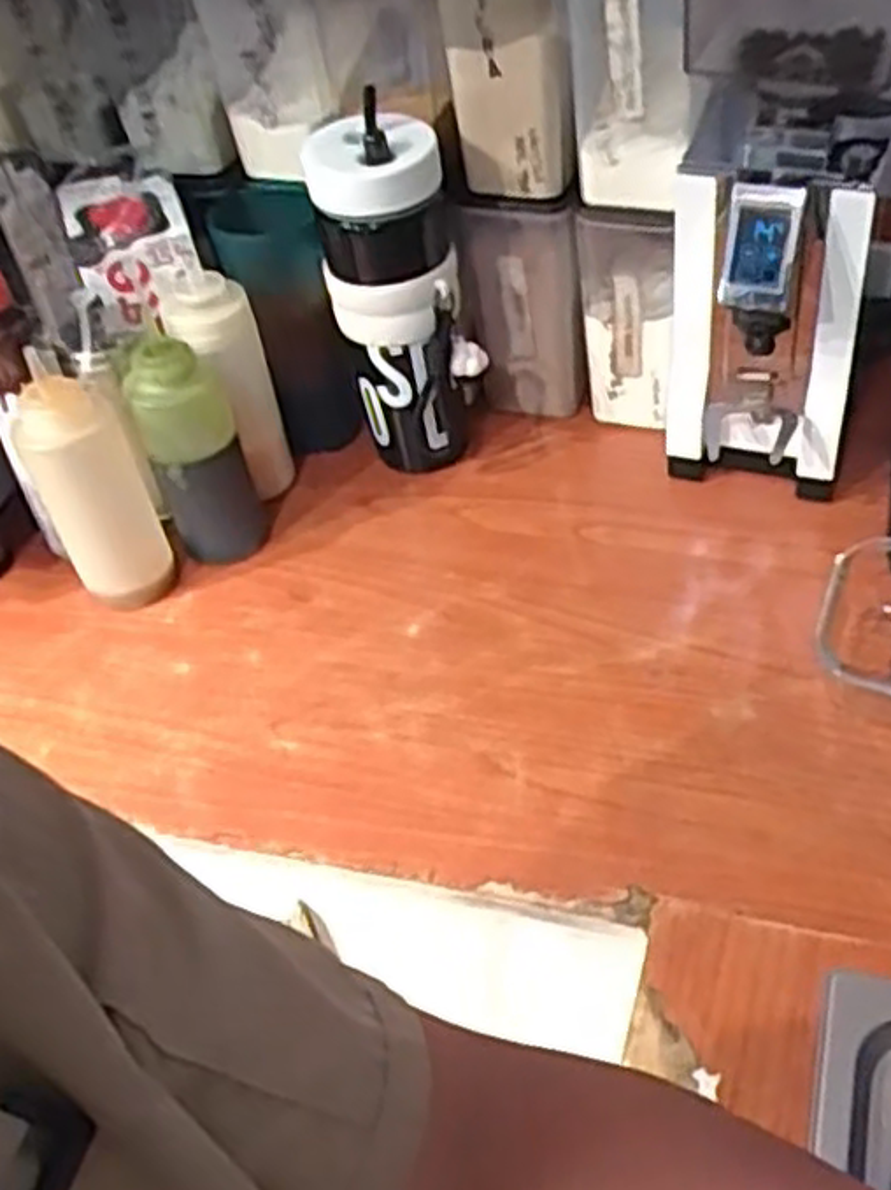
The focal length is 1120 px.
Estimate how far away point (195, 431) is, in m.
0.719
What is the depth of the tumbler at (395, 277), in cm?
78.3
